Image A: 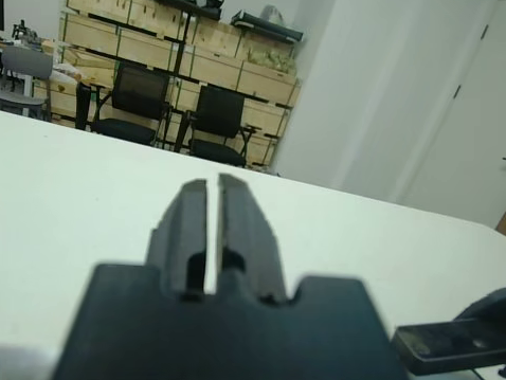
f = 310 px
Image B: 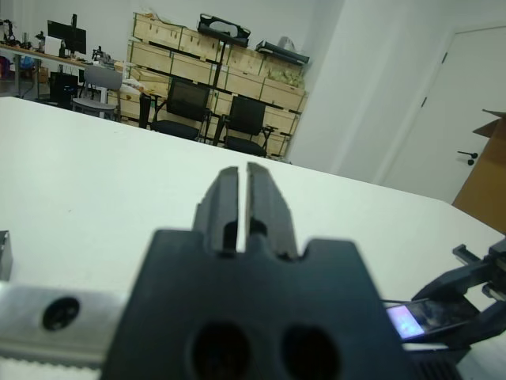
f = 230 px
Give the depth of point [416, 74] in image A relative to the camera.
2.60 metres.

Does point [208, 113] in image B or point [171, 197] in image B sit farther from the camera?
Point [208, 113] in image B.

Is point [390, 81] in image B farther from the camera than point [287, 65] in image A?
No.

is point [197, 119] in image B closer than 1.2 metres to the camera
No.

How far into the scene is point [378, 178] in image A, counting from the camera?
2.81 metres.

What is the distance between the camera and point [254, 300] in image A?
0.06 metres.

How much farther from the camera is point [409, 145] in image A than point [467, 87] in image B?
0.84 metres.

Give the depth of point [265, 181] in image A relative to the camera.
0.69 metres.

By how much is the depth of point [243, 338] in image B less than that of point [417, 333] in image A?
0.16 metres.

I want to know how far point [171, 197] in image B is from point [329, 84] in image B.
2.66 metres.

